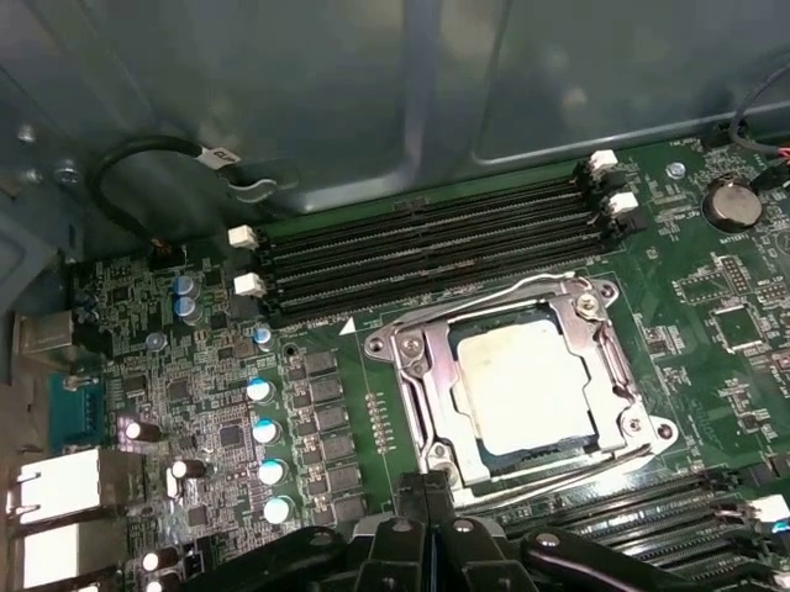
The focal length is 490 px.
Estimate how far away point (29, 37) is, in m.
0.114
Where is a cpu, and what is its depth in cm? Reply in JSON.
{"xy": [523, 384], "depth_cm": 17.4}
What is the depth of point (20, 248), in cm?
13.6
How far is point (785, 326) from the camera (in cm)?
19.1
